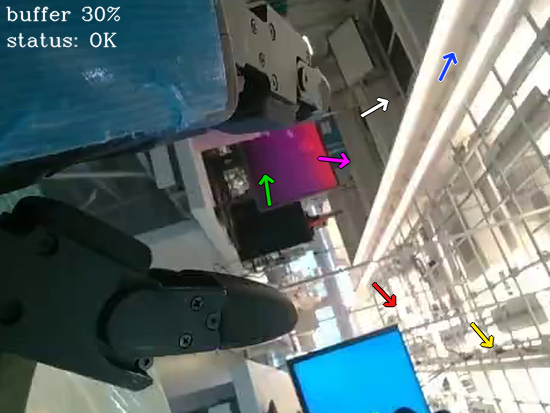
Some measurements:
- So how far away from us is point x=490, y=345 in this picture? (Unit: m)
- 5.03 metres
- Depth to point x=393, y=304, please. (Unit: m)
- 5.57 metres
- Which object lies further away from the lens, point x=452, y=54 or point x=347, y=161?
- point x=347, y=161
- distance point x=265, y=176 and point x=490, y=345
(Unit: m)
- 3.68 metres
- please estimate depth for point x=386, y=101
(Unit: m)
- 5.37 metres
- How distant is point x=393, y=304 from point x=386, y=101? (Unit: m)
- 2.28 metres
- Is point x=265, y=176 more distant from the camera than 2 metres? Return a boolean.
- true
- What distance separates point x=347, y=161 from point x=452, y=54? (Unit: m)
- 1.87 metres
